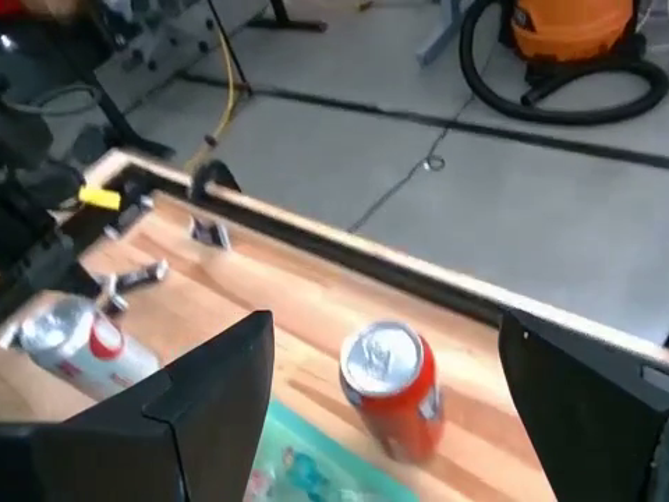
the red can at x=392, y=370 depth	285 millimetres.
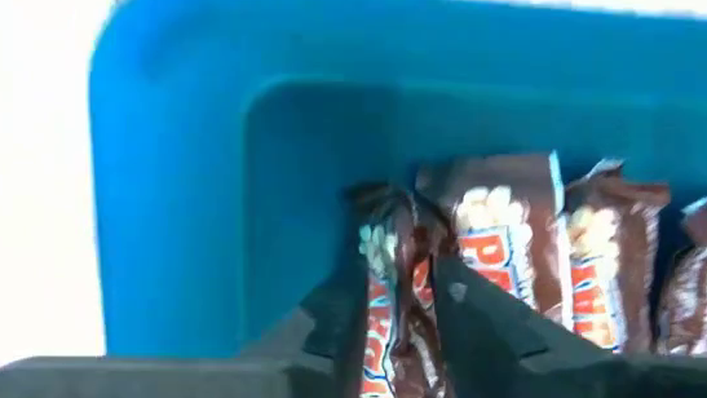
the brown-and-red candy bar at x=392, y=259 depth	112 millimetres.
